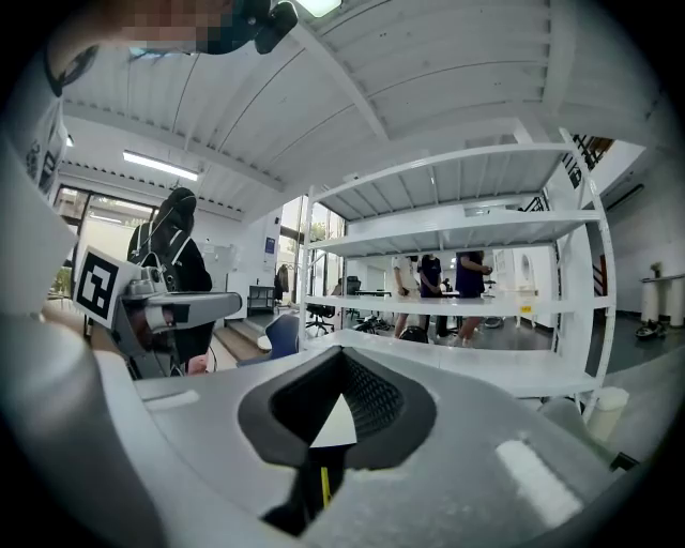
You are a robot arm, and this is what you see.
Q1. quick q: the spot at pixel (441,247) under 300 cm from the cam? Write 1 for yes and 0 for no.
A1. 1

